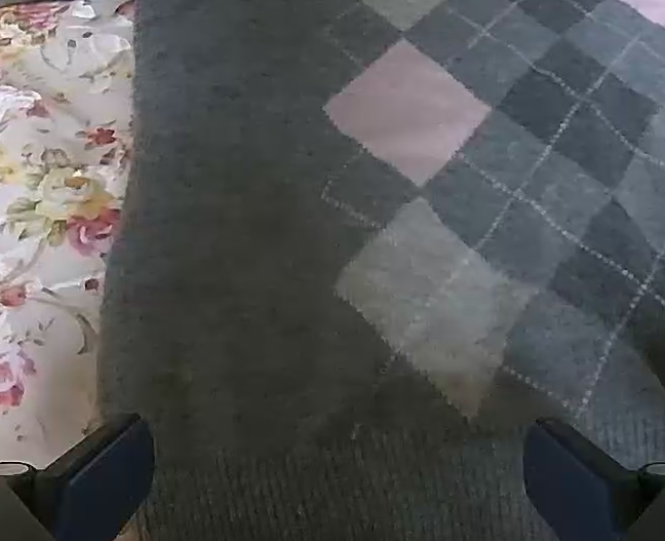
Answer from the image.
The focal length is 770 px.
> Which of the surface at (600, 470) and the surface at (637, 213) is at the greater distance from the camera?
surface at (637, 213)
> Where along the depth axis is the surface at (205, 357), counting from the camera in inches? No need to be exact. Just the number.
8
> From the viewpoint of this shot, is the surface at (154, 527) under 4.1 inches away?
no
